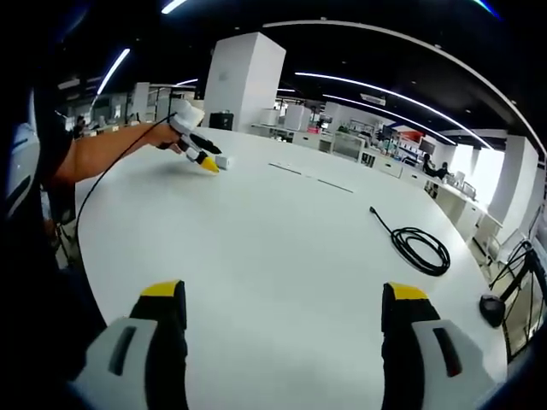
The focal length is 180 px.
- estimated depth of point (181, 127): 0.36 meters.
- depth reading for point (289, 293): 0.17 meters.
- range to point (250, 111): 2.65 meters.
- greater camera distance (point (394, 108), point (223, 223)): Point (394, 108).
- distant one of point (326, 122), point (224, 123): Point (326, 122).
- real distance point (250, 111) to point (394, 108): 5.12 meters.
